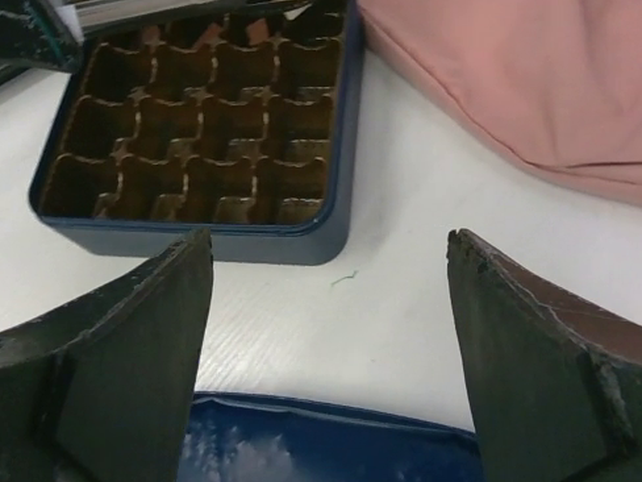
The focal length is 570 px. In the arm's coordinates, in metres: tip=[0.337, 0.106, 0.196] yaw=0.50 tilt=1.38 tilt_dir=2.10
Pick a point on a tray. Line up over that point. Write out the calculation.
Tray: at (203, 141)
Spot straight below the gripper: (378, 365)
Offset right in the image ≈ -0.103 m
Offset up in the image ≈ 0.129 m
Image right, in the arm's axes = (cos(yaw), sin(yaw)) = (cos(0.50), sin(0.50)) = (0.878, 0.479)
Image up, in the arm's axes = (-sin(yaw), cos(yaw)) = (-0.479, 0.878)
Move = offset right · image right + offset up · image up = -0.103 · (0.878, 0.479) + 0.129 · (-0.479, 0.878) = (-0.152, 0.064) m
Goal = tip + move = (0.337, 0.106) + (-0.152, 0.064) = (0.185, 0.170) m
Length of the move = √((-0.152)² + 0.064²) = 0.165 m
Lined up to begin with (within 0.02 m)? 0.165 ≥ 0.02, so no
